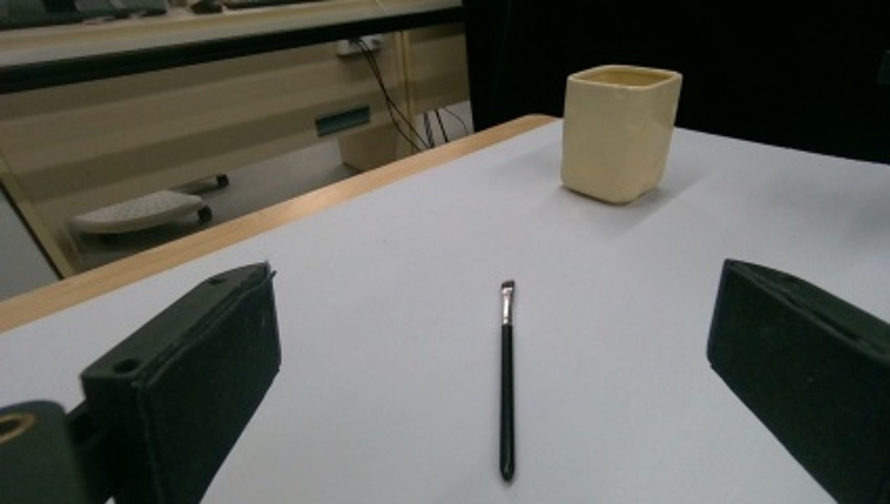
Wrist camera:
- What would the cup measure tip to tip, in inches? A rough figure will do. Leave out the unit.
= 5
- Judging by the image, how wide do you think the cup is, in inches? A rough figure will do. Leave out the unit.
= 4
- Please tell me the depth of the cup as seen from the camera. In inches, please. A rough figure will do. Leave out the unit.
= 15
